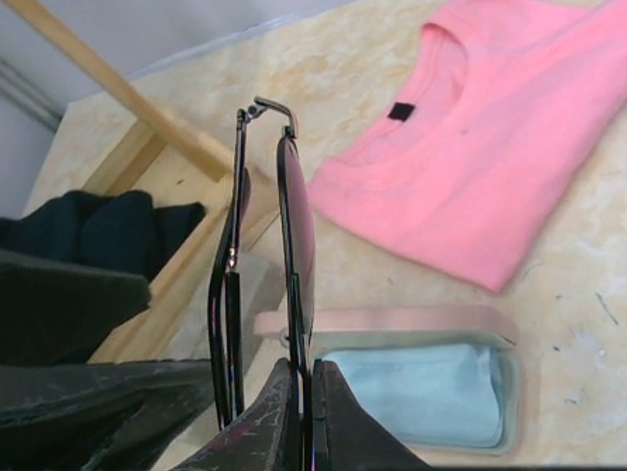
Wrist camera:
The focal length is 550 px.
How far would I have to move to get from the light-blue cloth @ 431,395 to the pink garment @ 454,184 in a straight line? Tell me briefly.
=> Straight line: 155 mm.
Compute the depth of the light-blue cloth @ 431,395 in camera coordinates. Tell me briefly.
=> About 363 mm from the camera.
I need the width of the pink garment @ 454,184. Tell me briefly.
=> Something like 234 mm.
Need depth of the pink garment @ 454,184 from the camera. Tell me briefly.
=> The camera is 404 mm from the pink garment @ 454,184.
